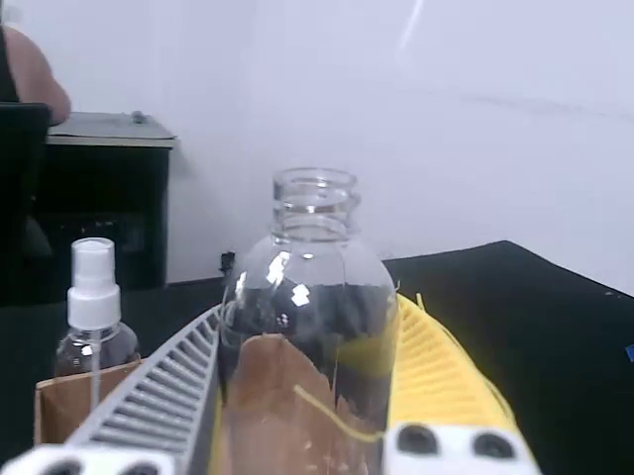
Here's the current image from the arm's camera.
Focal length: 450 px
depth of the uncapped bottle near (307, 296)
Measure in m.
Answer:
Its depth is about 0.098 meters.
How far away does the spot at (481, 253) sit from the point where this was shot (m)?
Answer:
The spot at (481, 253) sits about 0.696 meters away.
Where along the depth axis is the spot at (239, 110), counting from the camera (m)?
Answer:
Roughly 1.656 meters from the viewpoint.
Find the distance between the spot at (105, 178) and the camera. Measure in m.
Answer:
1.626 meters or so.
